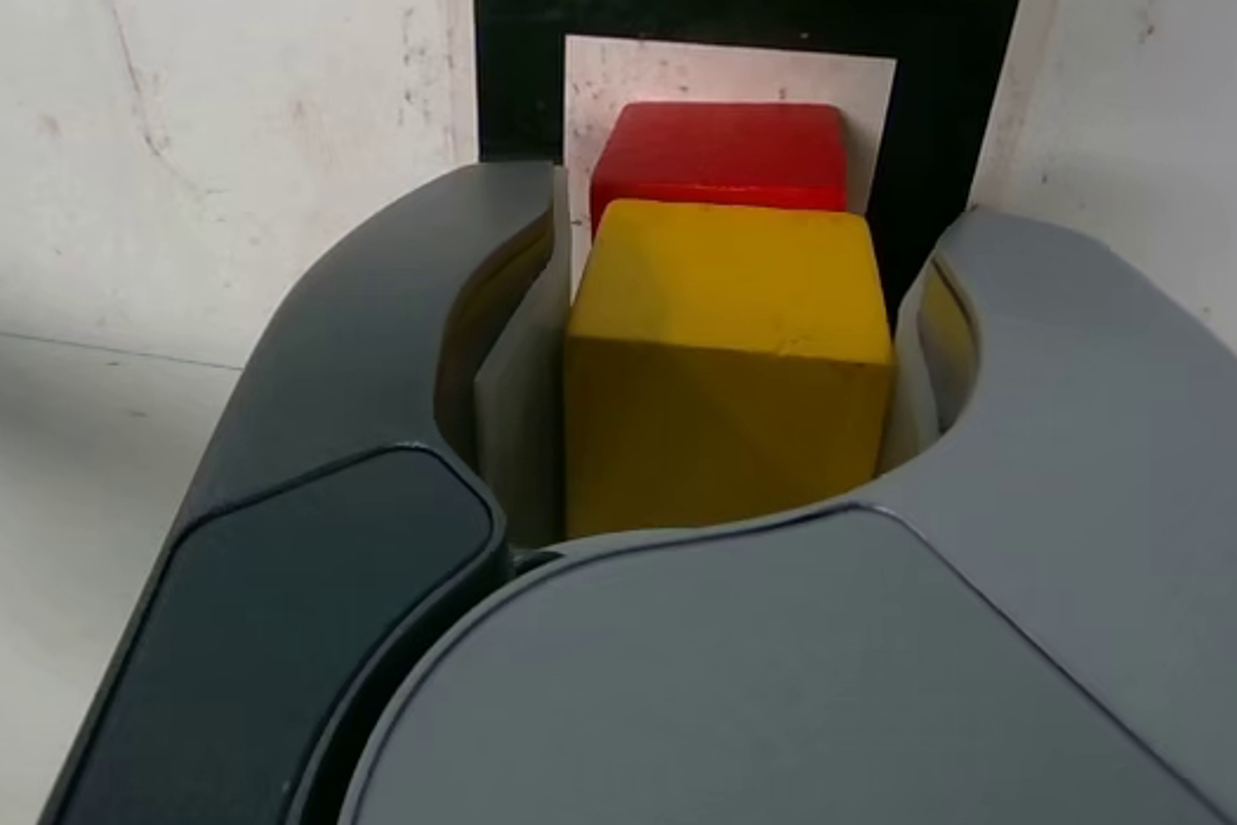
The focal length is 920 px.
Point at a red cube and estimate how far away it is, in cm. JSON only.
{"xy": [719, 159], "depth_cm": 15.3}
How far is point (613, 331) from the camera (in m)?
0.114
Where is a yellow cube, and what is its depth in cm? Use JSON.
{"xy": [724, 361], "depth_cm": 11.1}
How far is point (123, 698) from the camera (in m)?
0.061
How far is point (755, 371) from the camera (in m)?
0.110
